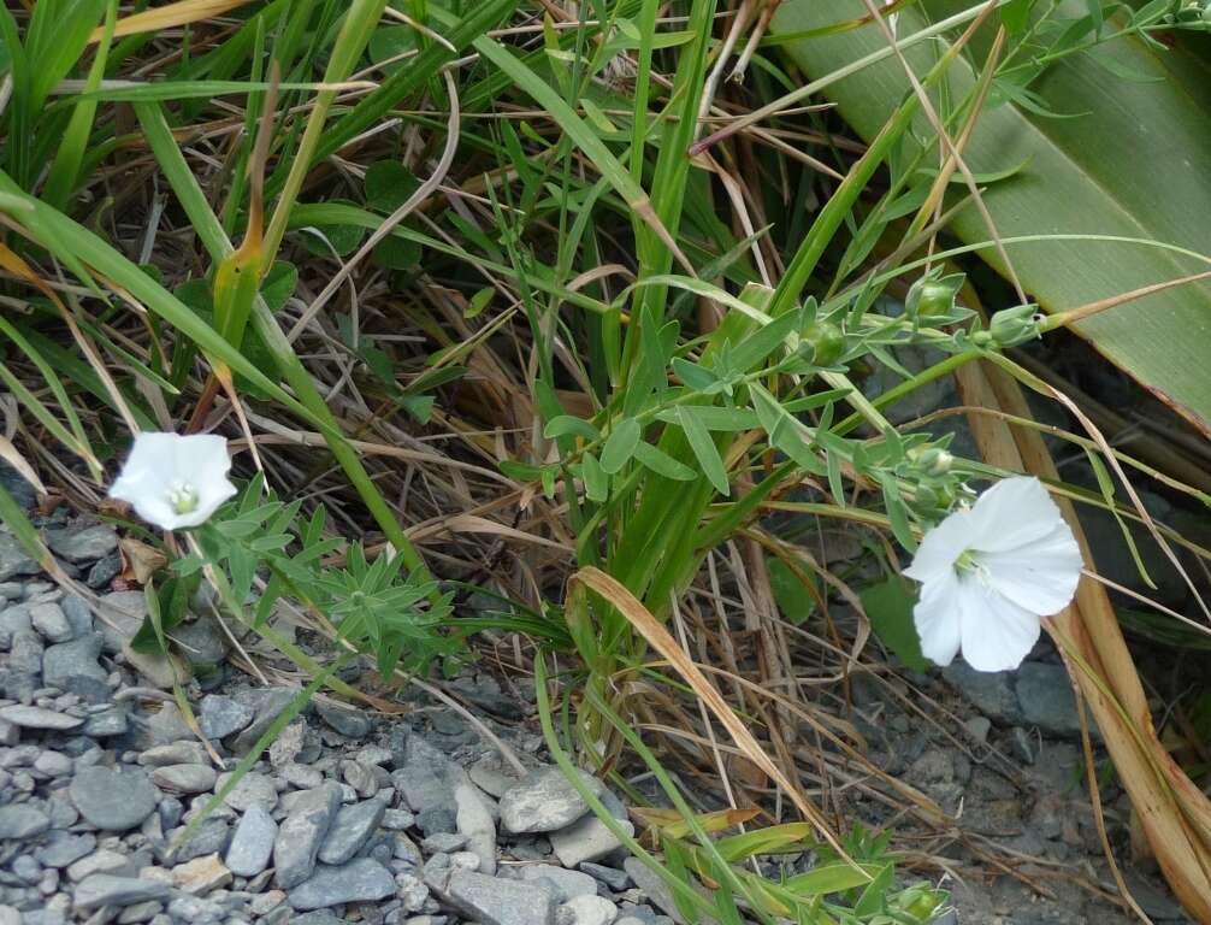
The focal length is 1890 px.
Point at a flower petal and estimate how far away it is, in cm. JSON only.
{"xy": [1038, 572], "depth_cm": 24.4}
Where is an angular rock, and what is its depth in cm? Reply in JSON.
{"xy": [305, 835], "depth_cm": 25.7}
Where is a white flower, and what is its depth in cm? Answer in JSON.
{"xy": [994, 576], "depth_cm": 24.4}
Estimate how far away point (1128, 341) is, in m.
0.324
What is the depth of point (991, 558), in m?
0.244
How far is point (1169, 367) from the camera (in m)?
0.322
